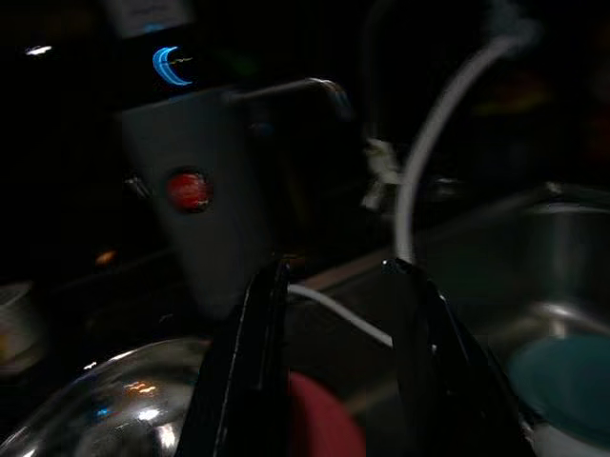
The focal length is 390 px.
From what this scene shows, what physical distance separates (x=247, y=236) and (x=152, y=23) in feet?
0.891

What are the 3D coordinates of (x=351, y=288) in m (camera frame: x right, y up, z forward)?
(0.055, -0.079, 0.498)

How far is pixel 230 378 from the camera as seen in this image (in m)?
0.067

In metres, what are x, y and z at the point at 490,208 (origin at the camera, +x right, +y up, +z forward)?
(0.269, 0.026, 0.568)

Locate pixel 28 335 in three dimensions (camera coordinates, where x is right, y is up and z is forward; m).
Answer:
(-0.308, -0.120, 0.420)

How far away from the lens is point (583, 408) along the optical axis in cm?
45.3

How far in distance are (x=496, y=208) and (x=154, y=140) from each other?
474mm

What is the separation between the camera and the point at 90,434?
250 mm

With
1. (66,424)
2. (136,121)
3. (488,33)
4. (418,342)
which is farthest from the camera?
(488,33)

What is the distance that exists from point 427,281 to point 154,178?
32.5 centimetres

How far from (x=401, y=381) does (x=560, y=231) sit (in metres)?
0.575

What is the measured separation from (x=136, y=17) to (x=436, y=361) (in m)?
0.495

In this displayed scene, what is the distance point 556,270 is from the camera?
1.850 feet

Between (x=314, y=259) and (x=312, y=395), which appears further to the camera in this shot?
(x=314, y=259)

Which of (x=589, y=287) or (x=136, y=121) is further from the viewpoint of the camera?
(x=589, y=287)

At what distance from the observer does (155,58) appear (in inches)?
17.96

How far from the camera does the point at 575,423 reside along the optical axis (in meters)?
0.437

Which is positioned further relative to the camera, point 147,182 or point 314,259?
point 314,259

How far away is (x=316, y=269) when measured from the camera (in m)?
0.503

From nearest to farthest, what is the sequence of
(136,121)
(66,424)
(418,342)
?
1. (418,342)
2. (66,424)
3. (136,121)

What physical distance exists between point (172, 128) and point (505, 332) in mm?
543

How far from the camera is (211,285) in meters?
0.408

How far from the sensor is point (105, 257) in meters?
0.503
